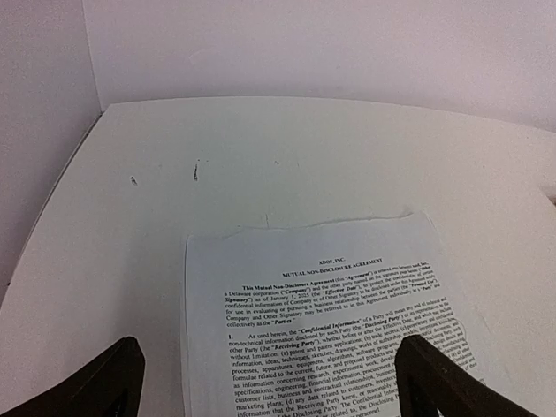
pixel column 247, row 75 depth value (millimetres) ... 422
spatial distance pixel column 51, row 317 to pixel column 354, row 350 (millimetres) ... 207
nearest to cam (pixel column 354, row 350|pixel column 431, row 87) ... pixel column 354, row 350
